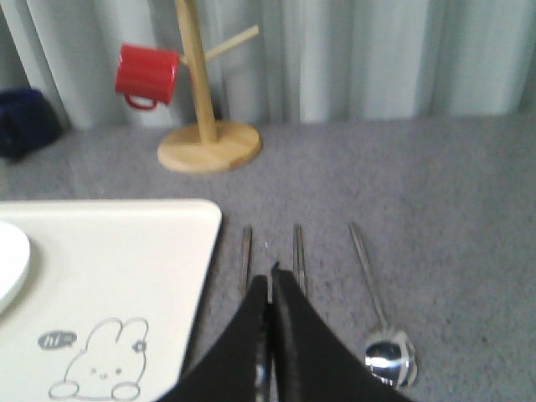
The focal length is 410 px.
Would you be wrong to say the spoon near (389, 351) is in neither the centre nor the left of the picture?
No

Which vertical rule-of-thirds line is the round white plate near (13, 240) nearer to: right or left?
Left

